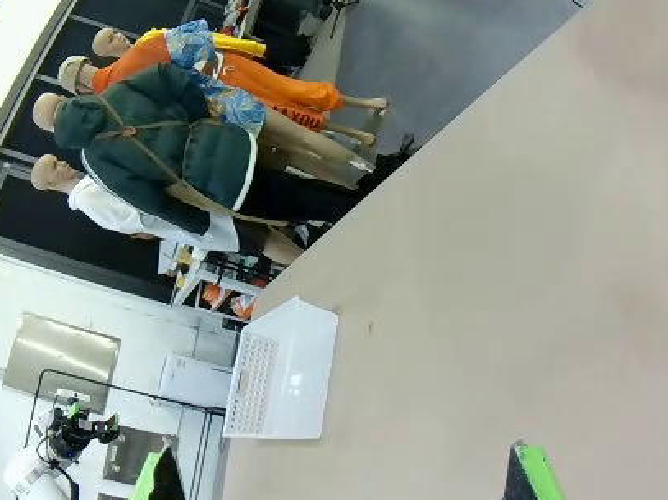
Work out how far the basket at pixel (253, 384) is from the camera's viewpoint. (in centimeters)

101.4 cm

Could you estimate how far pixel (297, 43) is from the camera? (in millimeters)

5349 mm

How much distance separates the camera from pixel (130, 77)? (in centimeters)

220.8 cm

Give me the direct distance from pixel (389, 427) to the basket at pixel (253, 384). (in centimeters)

40.1 cm

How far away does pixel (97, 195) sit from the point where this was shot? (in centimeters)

233.9 cm

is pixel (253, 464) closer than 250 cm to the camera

yes

